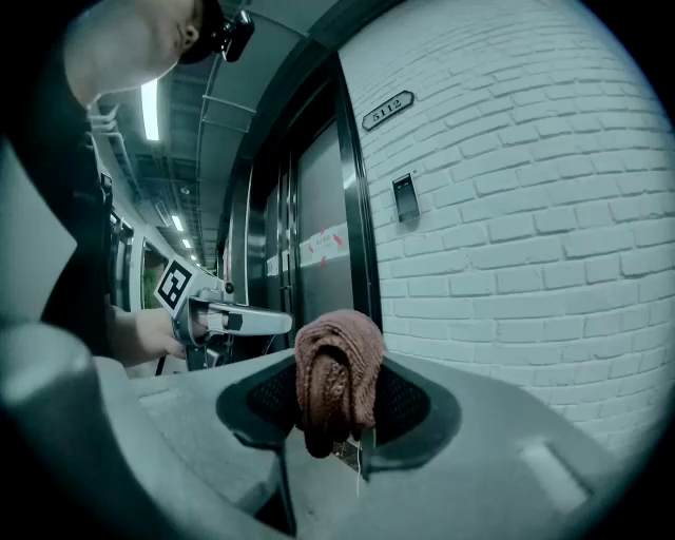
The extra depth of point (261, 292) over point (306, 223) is 0.72 meters.
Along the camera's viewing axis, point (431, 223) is 0.43 meters out.
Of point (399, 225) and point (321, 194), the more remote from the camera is point (321, 194).
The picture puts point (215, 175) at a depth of 2.06 meters.
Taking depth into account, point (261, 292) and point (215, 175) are 2.16 meters apart.
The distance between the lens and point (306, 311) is 1.28 meters.
